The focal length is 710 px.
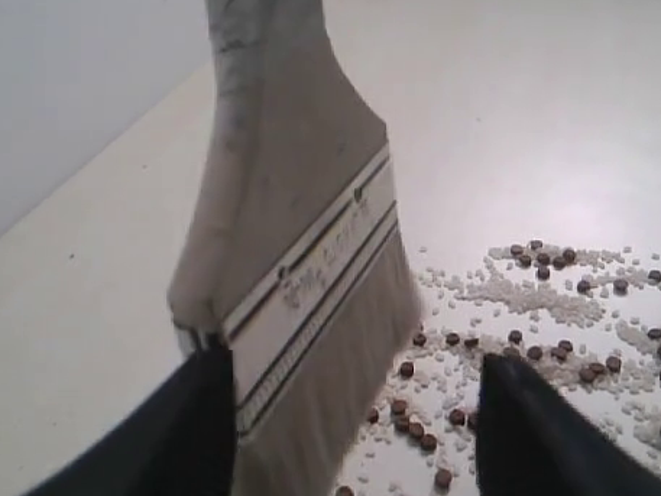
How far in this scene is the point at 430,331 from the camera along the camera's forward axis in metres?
0.390

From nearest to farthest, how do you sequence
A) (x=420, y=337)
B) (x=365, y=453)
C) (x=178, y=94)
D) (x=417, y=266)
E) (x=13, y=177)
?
(x=365, y=453) < (x=420, y=337) < (x=417, y=266) < (x=13, y=177) < (x=178, y=94)

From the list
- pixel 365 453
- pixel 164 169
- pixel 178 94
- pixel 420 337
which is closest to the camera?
pixel 365 453

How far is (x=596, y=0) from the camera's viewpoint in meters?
0.805

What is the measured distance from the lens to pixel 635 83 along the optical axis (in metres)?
0.625

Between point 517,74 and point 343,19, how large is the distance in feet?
0.795

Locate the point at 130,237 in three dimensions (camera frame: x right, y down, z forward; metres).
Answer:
(-0.134, -0.007, 0.486)

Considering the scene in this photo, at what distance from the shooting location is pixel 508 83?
0.646m

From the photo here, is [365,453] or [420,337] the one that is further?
[420,337]

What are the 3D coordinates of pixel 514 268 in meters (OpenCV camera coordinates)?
(0.112, 0.012, 0.431)

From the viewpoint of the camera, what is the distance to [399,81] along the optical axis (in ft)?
2.180

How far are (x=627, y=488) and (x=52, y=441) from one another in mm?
325

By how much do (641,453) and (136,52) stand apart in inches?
19.52

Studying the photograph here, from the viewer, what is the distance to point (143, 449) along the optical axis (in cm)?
8.6

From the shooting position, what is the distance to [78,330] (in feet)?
1.358

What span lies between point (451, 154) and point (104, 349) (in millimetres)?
293

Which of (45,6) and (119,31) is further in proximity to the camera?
(119,31)

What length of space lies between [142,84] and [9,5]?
6.44 inches

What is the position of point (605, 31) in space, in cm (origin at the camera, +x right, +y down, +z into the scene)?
(28.8, -22.7, 73.1)

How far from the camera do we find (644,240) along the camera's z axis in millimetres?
444

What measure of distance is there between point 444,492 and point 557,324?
12.5 centimetres

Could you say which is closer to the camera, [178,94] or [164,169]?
[164,169]

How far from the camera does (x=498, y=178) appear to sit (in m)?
0.515
